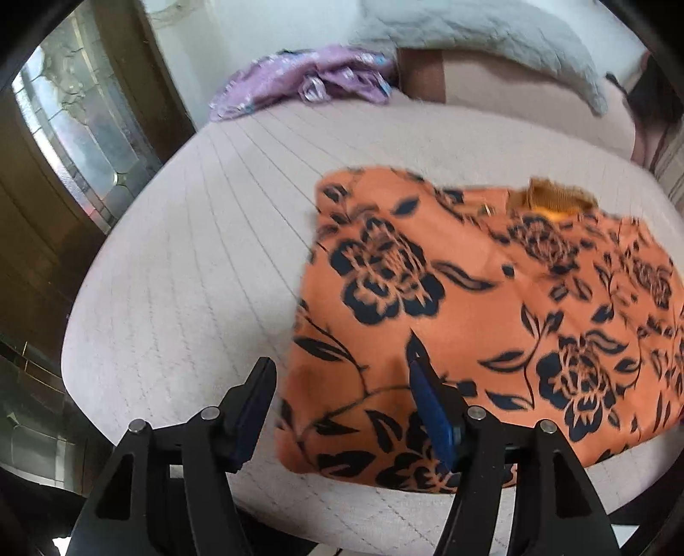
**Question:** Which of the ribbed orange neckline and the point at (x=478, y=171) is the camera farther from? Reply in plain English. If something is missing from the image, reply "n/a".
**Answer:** I'd go with the point at (x=478, y=171).

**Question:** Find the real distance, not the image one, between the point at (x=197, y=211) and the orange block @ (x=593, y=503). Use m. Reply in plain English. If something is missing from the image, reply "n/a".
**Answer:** n/a

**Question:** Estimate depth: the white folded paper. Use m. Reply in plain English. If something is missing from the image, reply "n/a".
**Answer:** n/a

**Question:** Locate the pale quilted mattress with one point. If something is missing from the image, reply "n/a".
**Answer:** (x=192, y=278)

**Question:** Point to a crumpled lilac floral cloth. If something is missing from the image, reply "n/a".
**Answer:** (x=299, y=81)

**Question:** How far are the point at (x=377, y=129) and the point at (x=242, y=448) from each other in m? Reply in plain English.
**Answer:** That's roughly 0.436 m.

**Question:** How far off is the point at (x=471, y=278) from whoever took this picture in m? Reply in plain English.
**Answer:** It's roughly 0.168 m from the lens.

